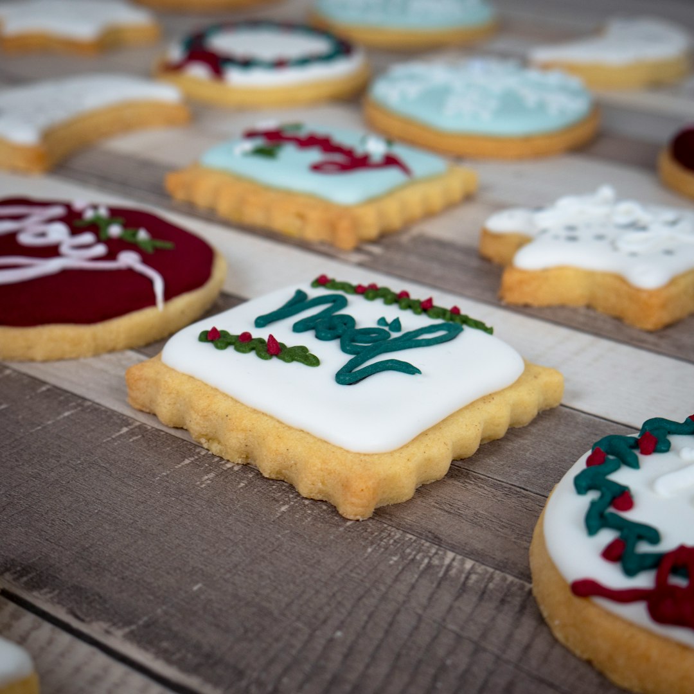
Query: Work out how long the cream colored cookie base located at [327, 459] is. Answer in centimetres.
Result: 7.7 cm
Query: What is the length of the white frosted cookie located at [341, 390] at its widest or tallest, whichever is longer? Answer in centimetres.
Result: 8.0 cm
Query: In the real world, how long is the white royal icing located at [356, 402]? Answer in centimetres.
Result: 6.5 cm
